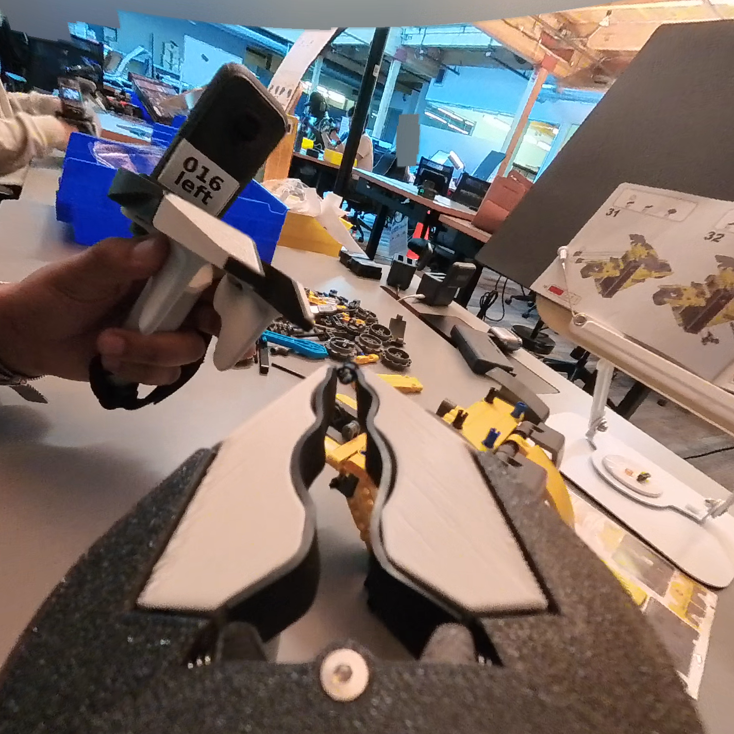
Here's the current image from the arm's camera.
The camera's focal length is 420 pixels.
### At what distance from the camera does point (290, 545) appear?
It's about 69 mm away.

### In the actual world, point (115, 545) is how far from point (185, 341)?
I get 183 mm.

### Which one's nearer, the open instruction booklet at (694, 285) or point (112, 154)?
The closer one is the open instruction booklet at (694, 285).

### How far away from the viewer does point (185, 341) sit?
Somewhere near 236 mm.

